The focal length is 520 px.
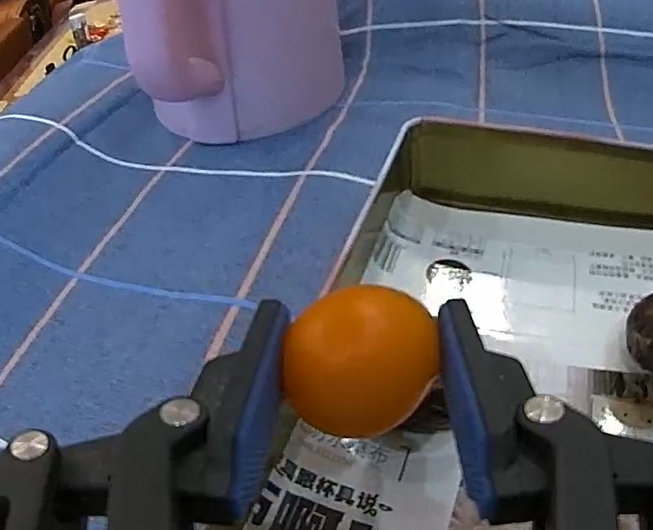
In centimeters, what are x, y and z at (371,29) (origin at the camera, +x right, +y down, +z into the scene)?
(3.3, -18.1, 36.5)

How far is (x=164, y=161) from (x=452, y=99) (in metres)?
0.188

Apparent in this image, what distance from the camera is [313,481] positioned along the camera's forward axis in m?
0.145

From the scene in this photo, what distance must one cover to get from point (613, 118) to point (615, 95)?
0.026 meters

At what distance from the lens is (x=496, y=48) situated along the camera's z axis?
33.0 cm

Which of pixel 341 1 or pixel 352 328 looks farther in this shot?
pixel 341 1

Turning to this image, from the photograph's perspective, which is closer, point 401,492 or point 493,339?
point 401,492

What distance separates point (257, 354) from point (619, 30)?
0.354m

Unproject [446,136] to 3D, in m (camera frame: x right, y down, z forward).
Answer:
(0.053, -0.056, 0.215)

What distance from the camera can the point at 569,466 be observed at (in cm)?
6.6

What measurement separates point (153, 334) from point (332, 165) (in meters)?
0.134

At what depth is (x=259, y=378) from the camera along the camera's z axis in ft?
0.310

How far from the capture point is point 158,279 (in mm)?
222

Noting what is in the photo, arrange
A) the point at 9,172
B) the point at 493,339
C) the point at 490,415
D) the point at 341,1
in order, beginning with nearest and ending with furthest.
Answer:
the point at 490,415 < the point at 493,339 < the point at 9,172 < the point at 341,1

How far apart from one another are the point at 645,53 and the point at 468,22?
137 millimetres

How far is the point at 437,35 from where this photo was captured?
0.346 metres

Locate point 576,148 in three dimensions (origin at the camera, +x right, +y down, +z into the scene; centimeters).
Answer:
(10.6, -4.7, 19.6)

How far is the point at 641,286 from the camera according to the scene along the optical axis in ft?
0.614

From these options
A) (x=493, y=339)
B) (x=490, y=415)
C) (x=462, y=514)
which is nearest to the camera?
(x=490, y=415)

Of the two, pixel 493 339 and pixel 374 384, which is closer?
pixel 374 384

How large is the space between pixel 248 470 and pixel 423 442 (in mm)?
90

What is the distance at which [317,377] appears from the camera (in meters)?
0.105

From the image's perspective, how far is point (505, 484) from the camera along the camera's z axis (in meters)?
0.070
